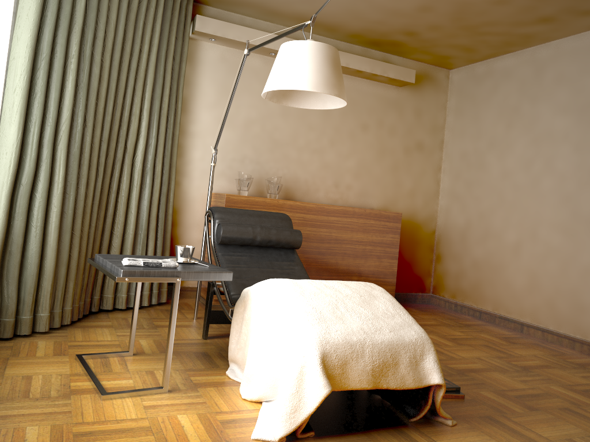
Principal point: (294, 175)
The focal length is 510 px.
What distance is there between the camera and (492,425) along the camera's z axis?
2.20m

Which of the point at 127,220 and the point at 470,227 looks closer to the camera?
the point at 127,220

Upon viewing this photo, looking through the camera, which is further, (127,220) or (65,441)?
(127,220)

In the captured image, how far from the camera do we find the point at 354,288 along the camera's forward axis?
2399mm

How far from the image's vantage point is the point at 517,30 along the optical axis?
4.16 meters

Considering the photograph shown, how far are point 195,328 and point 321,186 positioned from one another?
1949 mm

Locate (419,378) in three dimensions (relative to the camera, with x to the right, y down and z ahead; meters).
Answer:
(0.50, 0.82, 2.04)

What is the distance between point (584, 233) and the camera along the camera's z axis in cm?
386

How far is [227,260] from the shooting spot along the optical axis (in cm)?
308

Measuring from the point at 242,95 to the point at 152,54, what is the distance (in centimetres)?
100

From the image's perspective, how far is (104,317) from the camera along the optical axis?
333 cm

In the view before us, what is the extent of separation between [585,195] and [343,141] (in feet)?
6.80

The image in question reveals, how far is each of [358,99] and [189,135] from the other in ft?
5.57

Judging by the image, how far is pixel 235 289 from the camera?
287 cm

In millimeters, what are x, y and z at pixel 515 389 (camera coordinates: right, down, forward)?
(1182, 1150, 2730)

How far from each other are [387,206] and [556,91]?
183 cm

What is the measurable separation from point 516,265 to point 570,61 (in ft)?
5.75

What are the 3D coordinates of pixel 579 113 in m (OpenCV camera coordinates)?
(2.24, -0.49, 4.02)

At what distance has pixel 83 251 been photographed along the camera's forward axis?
313 cm

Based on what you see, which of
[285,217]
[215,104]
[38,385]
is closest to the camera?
[38,385]

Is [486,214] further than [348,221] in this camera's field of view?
Yes

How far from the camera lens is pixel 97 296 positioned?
11.1ft

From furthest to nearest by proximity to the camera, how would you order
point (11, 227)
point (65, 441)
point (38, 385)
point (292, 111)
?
point (292, 111), point (11, 227), point (38, 385), point (65, 441)
